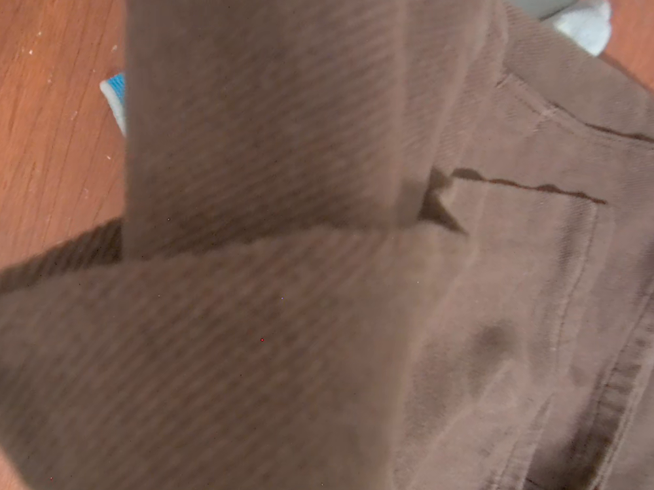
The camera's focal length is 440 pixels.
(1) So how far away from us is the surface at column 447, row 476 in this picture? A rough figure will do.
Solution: approx. 28 cm
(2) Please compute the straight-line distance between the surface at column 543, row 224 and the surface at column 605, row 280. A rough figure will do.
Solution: approx. 6 cm
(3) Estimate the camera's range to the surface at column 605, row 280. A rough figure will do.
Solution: approx. 29 cm
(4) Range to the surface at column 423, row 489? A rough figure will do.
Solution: approx. 28 cm
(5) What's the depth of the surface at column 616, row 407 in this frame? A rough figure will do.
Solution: approx. 30 cm
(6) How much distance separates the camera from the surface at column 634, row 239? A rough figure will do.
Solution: approx. 30 cm
